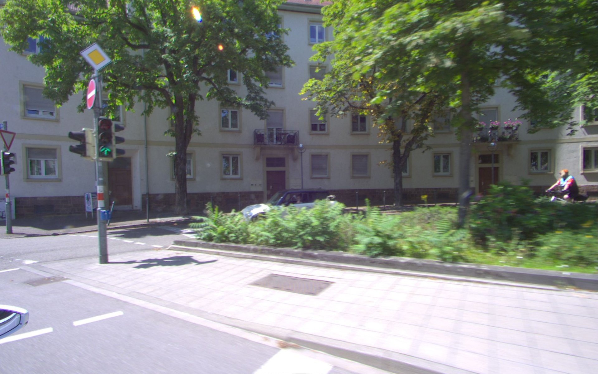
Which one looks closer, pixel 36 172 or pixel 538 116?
pixel 36 172

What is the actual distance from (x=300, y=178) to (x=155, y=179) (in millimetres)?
9290

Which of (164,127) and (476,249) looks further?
(164,127)

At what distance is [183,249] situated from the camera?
7604 mm

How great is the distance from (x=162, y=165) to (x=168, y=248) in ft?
39.9

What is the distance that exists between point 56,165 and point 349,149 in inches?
695

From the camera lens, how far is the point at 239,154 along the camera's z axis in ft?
66.9

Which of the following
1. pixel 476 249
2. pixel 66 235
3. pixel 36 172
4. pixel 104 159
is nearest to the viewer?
pixel 476 249

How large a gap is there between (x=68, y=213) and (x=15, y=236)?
5.37 m

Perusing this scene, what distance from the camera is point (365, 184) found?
73.1 feet

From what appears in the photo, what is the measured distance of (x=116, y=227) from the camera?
41.7 ft

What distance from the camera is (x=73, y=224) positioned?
1330cm

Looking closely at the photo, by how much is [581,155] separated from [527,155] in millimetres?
3086

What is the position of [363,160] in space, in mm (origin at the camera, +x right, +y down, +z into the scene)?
(4718, -2284, 22430)

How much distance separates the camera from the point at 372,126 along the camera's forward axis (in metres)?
18.3

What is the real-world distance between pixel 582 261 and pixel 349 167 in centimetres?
1814

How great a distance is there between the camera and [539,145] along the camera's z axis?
68.9 ft

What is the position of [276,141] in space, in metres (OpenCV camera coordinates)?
(-1.63, -3.46, 21.34)

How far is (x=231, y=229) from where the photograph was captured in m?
7.43

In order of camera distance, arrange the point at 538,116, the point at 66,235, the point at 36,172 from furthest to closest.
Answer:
the point at 538,116, the point at 36,172, the point at 66,235

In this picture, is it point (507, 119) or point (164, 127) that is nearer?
point (164, 127)

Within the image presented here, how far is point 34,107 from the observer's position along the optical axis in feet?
51.2

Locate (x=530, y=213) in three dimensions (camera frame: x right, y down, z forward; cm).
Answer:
(447, 38, 592)
